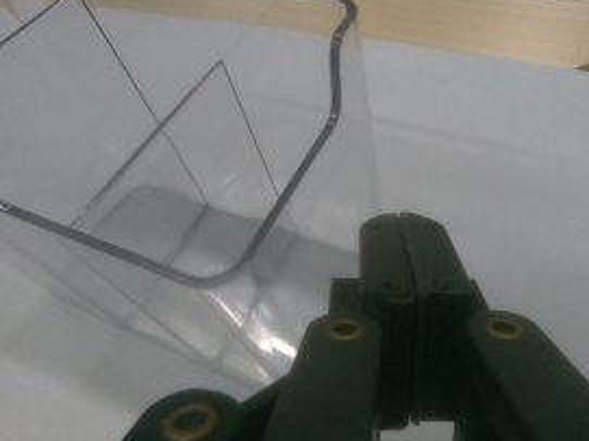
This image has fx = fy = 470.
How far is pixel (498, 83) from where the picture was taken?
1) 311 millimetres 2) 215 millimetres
2)
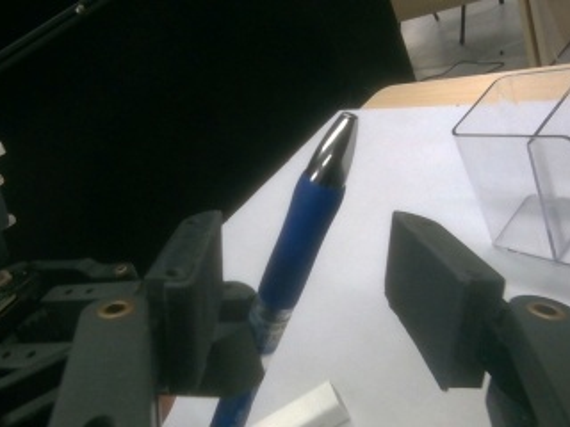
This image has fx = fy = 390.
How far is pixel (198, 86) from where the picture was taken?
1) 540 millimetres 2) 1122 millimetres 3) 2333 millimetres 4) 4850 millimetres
2)
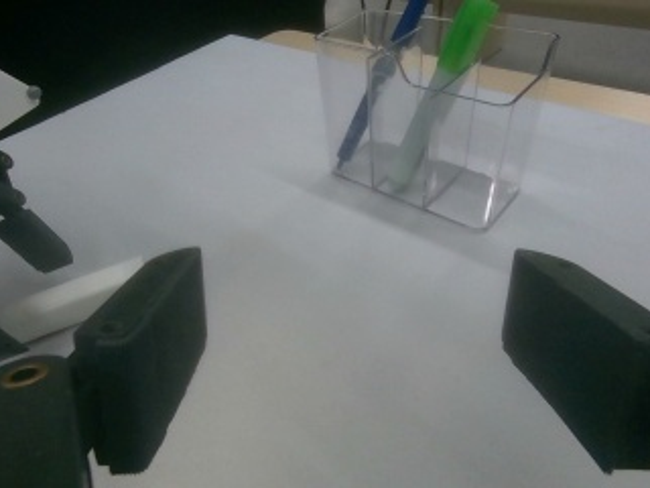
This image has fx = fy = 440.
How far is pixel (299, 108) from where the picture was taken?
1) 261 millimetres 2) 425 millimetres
2)
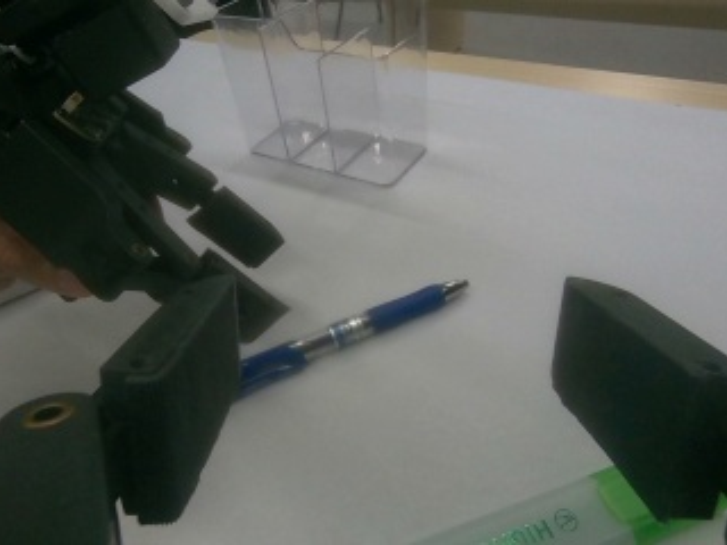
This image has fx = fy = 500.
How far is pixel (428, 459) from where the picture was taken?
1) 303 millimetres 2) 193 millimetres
2)
